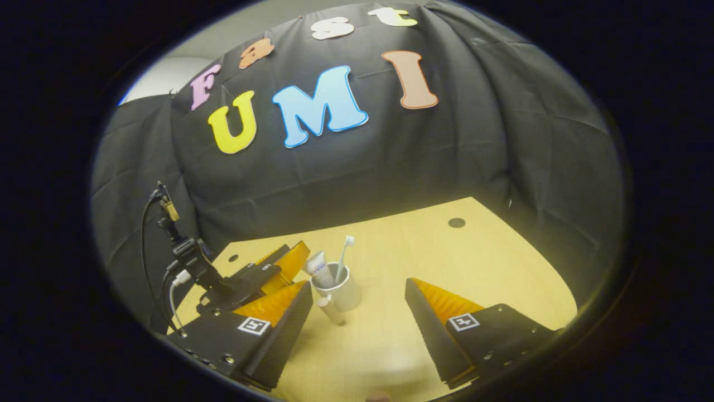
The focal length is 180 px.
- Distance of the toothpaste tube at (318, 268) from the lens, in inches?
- 9.5 in
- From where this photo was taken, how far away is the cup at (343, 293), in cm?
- 25.1 cm
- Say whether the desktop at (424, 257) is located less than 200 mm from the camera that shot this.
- No
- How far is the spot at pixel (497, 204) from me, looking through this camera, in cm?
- 60.6 cm
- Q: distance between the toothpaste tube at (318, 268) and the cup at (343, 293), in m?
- 0.065 m
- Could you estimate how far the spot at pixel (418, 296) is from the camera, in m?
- 0.110 m
